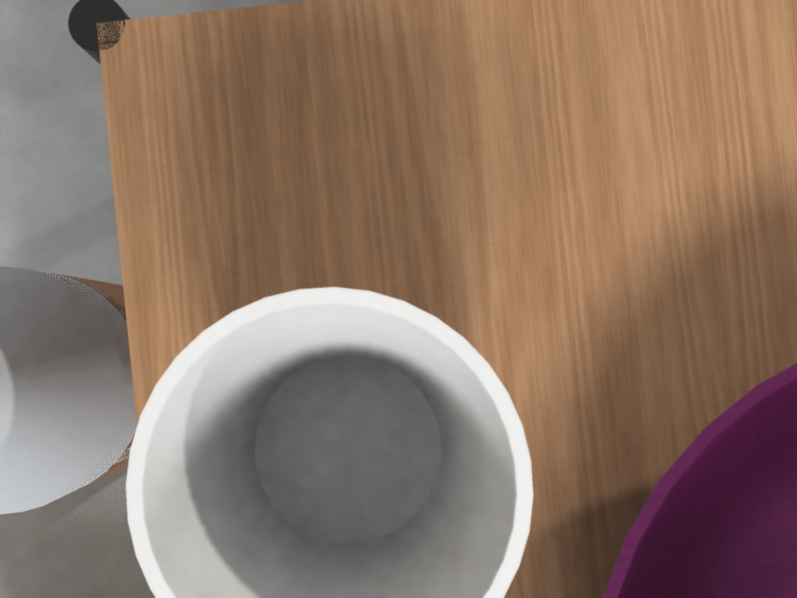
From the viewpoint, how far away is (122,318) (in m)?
0.44

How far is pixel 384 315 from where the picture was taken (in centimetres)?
25.1

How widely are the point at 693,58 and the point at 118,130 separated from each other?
5.83 inches

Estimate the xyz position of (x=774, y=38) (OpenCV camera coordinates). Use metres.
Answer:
(0.096, -0.067, 0.339)

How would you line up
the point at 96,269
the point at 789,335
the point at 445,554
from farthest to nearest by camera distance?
1. the point at 96,269
2. the point at 789,335
3. the point at 445,554

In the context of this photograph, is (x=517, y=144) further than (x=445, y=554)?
Yes

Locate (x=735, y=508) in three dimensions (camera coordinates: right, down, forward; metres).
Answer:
(0.082, 0.051, 0.323)

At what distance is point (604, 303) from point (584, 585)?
72 millimetres

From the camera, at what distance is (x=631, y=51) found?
339 millimetres

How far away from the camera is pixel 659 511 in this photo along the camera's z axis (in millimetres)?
298

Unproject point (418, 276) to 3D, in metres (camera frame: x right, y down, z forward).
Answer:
(0.005, -0.006, 0.337)

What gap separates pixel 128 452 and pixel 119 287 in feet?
0.27

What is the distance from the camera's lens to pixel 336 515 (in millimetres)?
332

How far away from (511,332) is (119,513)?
0.31 m

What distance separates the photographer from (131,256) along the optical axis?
1.107 ft

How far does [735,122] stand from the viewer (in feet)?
1.11

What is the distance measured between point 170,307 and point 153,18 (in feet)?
0.24

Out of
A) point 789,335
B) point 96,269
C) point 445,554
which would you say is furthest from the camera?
point 96,269

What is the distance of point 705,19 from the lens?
1.111 feet

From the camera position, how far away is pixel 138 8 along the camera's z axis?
597 millimetres

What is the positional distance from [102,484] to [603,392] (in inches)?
12.67

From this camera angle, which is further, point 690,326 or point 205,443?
point 690,326

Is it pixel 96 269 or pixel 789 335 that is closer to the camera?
pixel 789 335
